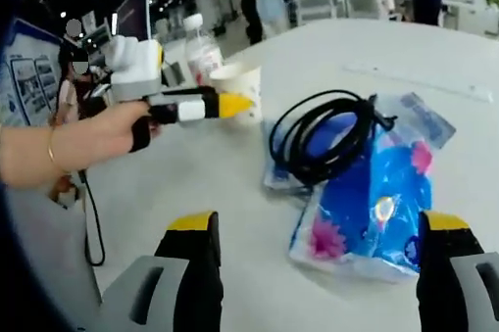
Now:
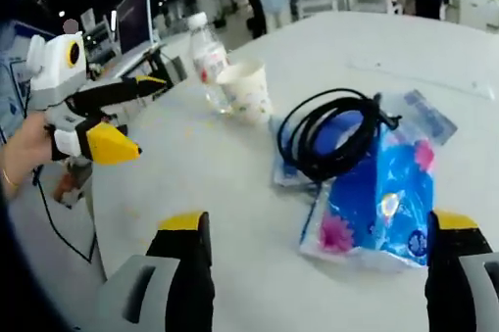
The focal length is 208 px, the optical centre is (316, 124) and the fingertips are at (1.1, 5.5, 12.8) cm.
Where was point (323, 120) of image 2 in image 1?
[317, 122]
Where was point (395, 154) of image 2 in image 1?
[390, 156]
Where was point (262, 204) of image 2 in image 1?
[252, 208]
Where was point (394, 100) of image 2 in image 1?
[390, 102]
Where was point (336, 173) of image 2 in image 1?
[329, 177]
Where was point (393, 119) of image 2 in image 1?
[388, 120]
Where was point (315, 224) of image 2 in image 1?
[305, 229]
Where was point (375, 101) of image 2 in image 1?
[370, 102]
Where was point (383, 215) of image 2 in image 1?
[376, 220]
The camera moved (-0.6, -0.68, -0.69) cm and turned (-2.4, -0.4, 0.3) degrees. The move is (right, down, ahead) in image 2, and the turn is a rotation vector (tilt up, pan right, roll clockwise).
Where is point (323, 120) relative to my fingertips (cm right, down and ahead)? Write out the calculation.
Same point in image 1: (317, 122)
Lens distortion: small
With the camera's turn undone = (317, 122) rotated by (2.4, 0.4, -0.3) degrees = (318, 113)
Shift in y = 113 - 120 = -7 px, too small to triangulate
Depth by eye ≈ 25.2 cm
Right of the camera ≈ 0.7 cm
Down from the camera ≈ -0.4 cm
Offset = (right, down, depth) - fingertips = (0.7, -0.4, 25.2) - (1.1, 5.5, 12.8) = (-0.4, -5.9, 12.4) cm
Would closing now pinch that exact spot? no
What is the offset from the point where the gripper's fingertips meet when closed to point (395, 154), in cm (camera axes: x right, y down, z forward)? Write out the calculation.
Same point in image 1: (390, 156)
Lens distortion: small
With the camera's turn undone = (390, 156) rotated by (2.4, 0.4, -0.3) degrees = (391, 147)
Shift in y = 147 - 154 = -7 px, too small to triangulate
Depth by eye ≈ 18.1 cm
Right of the camera ≈ 7.2 cm
Down from the camera ≈ 2.7 cm
Offset = (right, down, depth) - fingertips = (7.2, 2.7, 18.1) - (1.1, 5.5, 12.8) = (6.1, -2.8, 5.3) cm
Would closing now pinch that exact spot? no
